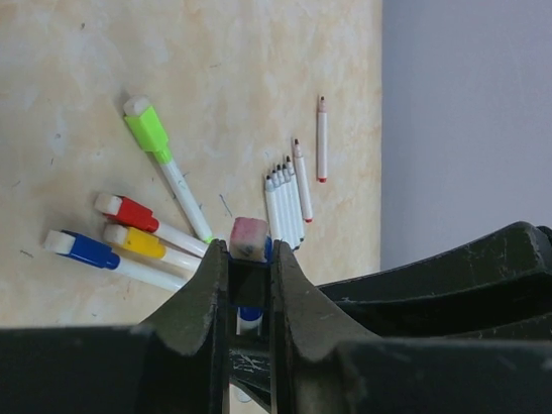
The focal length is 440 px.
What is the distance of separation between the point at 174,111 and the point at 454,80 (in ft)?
1.595

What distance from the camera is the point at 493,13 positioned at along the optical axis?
1.860ft

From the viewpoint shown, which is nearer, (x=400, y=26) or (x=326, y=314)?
(x=326, y=314)

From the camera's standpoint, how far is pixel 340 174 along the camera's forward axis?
511mm

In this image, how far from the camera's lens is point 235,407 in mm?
369

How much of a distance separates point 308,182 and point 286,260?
0.324m

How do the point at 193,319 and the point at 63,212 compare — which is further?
the point at 63,212

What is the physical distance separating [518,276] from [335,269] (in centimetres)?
40.2

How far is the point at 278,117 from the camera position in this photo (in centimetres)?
37.1

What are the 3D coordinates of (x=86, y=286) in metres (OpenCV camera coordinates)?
(-0.100, 0.041, 0.223)

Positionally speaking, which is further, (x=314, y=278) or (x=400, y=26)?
(x=400, y=26)

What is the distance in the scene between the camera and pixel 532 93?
57.7 centimetres

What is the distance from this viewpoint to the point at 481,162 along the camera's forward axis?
63.7 centimetres

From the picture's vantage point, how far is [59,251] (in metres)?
0.196

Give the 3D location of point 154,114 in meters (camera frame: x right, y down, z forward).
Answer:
(-0.067, -0.051, 0.234)

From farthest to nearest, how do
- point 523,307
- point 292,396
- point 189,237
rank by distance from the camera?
point 189,237
point 523,307
point 292,396

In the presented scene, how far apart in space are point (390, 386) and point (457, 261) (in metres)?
0.126

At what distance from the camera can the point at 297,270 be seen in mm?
114

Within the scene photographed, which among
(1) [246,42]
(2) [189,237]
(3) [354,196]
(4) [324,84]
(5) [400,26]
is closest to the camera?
(2) [189,237]

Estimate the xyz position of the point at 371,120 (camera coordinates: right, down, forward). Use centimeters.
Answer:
(12.6, -11.5, 58.4)

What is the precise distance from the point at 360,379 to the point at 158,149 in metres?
0.219

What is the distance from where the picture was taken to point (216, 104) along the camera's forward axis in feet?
0.975

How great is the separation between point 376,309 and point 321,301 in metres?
0.065
